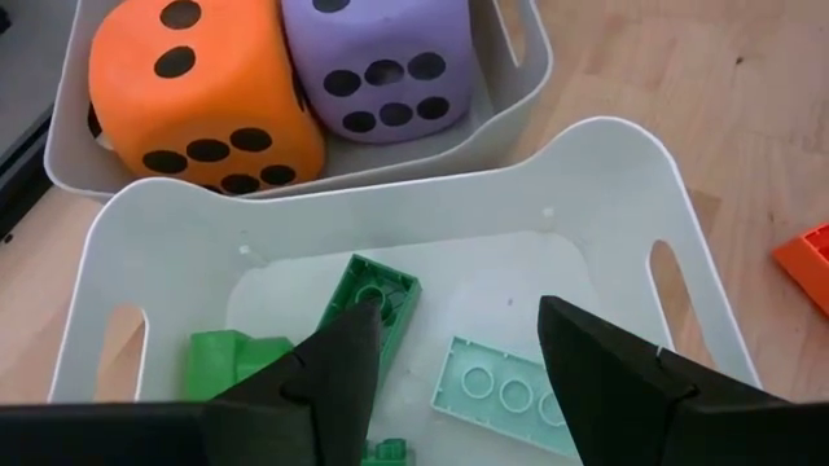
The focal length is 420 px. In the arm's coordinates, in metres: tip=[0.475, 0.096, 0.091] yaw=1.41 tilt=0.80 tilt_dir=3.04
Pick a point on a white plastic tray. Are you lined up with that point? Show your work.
White plastic tray: pixel (609, 168)
Where the gripper would land if it went straight down: (454, 359)
Offset right in the picture ~ 0.057 m
Offset up in the picture ~ 0.057 m
Picture right, in the arm's axes = (cos(yaw), sin(yaw)) = (cos(1.41), sin(1.41)) = (0.160, 0.987)
Picture up, in the arm's axes = (-sin(yaw), cos(yaw)) = (-0.987, 0.160)
Move = offset right * picture right + offset up * picture up = 0.057 * (0.160, 0.987) + 0.057 * (-0.987, 0.160) = (-0.047, 0.065) m
Target = tip + move = (0.475, 0.096) + (-0.047, 0.065) = (0.428, 0.161) m
Distance to move = sqrt((-0.047)**2 + 0.065**2) = 0.080 m
Lined up (within 0.02 m)? 0.080 >= 0.02, so no
